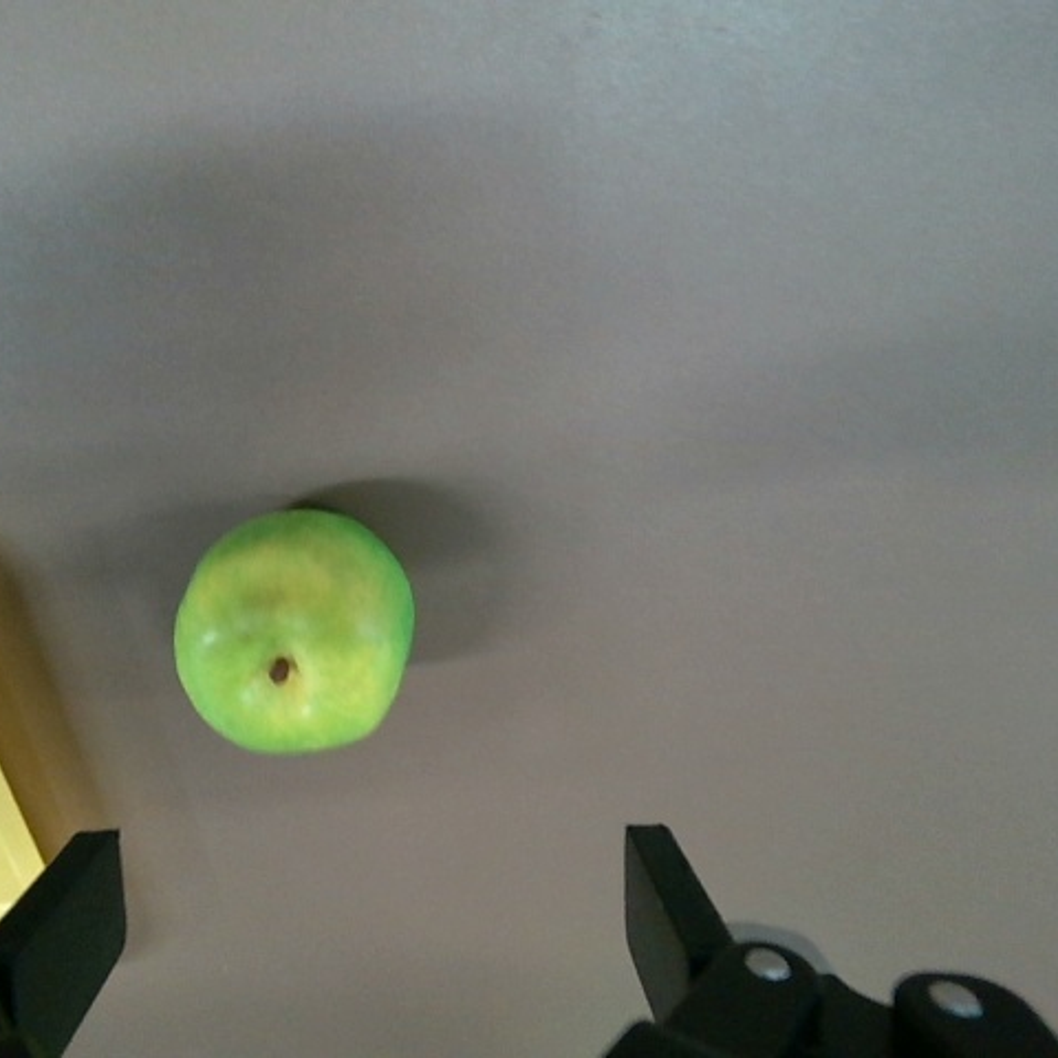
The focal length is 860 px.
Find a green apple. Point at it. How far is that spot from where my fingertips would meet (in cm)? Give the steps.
Where the fingertips would meet: pixel (374, 843), depth ≈ 16.4 cm
Green apple: pixel (296, 622), depth ≈ 26.3 cm
Ahead = object depth - fingertip depth = 26.3 - 16.4 = 9.9 cm
Right of the fingertips ≈ -3.0 cm
Down from the fingertips ≈ -3.2 cm
Straight-line distance = √(ahead² + right² + down²) = √(9.9² + (-3.0)² + (-3.2)²) = 10.8 cm
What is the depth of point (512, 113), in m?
0.254
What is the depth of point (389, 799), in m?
0.382
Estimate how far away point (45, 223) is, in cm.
27.5
